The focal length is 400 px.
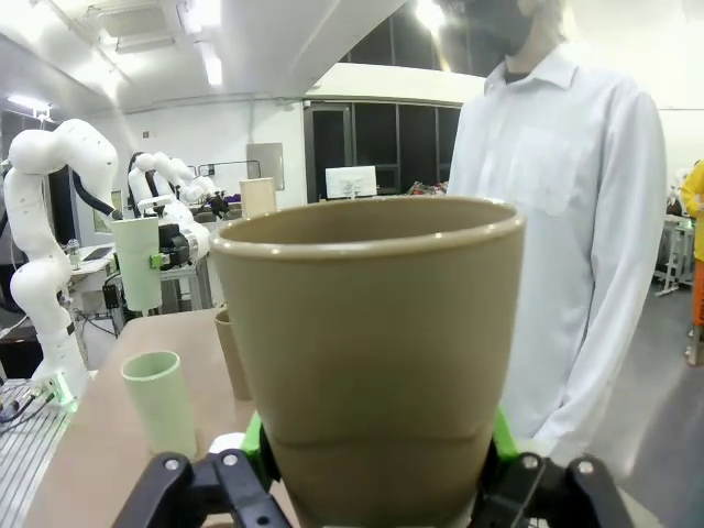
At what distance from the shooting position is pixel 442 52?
20.044 feet

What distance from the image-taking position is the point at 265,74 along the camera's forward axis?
4611 millimetres

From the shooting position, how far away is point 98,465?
48.0 centimetres

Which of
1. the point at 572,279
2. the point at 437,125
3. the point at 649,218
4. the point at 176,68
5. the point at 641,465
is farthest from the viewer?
the point at 437,125

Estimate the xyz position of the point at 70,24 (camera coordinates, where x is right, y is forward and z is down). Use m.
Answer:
(-2.065, 1.903, -1.864)

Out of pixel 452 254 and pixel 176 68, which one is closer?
pixel 452 254

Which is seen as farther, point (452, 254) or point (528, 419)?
point (528, 419)

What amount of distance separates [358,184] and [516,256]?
18.526ft

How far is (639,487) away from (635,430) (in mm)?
466

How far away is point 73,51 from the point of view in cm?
237.3

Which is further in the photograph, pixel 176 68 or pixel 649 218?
pixel 176 68

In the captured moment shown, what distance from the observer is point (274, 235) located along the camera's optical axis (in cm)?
11.4

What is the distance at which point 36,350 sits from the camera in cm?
187.6

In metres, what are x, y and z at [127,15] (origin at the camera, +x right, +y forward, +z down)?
(-1.675, 2.112, -1.954)

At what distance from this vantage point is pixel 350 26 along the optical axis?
3181 mm

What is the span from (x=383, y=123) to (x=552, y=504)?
6671mm

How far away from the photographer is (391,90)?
6053 millimetres

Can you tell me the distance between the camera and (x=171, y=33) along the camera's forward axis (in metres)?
2.693

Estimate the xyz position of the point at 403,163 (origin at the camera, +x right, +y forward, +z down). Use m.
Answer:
(0.865, 6.439, -1.952)

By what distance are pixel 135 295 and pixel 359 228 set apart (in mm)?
664

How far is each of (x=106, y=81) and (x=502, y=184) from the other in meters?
4.696

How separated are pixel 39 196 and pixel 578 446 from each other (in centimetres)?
129.0

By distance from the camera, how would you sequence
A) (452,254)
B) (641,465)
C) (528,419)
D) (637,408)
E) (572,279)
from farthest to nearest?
(637,408)
(641,465)
(528,419)
(572,279)
(452,254)
